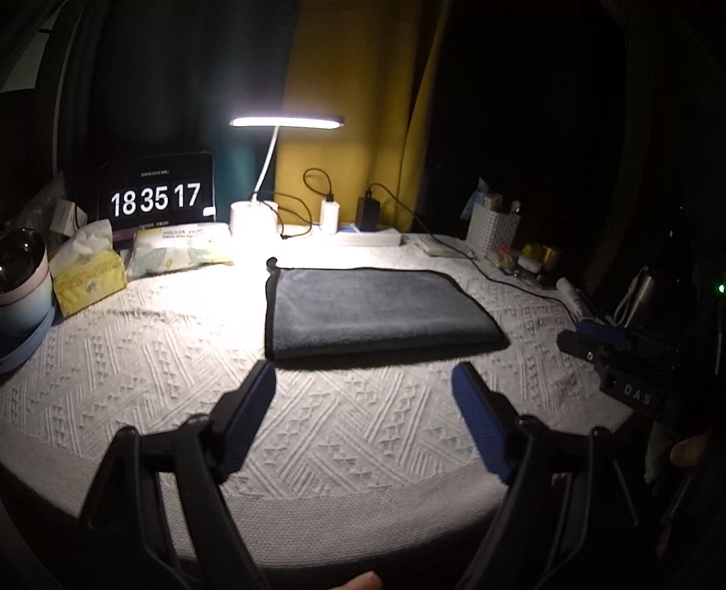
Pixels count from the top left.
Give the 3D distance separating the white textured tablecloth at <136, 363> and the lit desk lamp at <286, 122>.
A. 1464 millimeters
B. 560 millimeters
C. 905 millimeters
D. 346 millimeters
D
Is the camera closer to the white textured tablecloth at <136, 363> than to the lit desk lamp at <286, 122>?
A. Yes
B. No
A
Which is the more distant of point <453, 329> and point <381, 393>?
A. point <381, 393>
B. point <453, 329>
B
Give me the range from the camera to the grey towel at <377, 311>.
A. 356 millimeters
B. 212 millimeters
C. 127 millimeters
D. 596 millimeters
A
